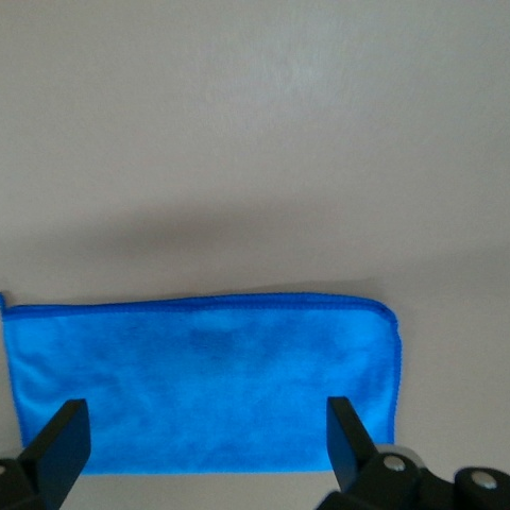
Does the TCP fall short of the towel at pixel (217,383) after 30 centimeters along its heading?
No.
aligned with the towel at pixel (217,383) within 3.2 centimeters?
No.
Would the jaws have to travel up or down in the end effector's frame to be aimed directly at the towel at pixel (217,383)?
Down.
